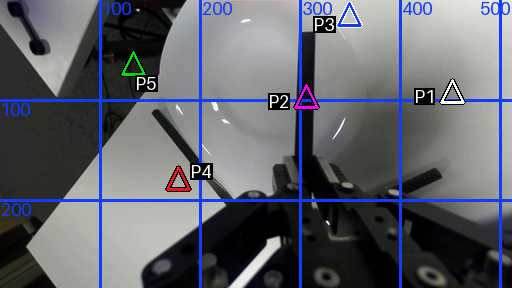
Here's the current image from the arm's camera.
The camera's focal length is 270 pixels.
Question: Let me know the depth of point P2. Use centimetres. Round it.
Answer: ~16 cm

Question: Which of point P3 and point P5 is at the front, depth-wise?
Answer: point P3

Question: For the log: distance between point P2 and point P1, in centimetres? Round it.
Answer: ~15 cm

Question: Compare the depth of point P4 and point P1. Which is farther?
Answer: point P4

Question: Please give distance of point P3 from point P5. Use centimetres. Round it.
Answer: ~134 cm

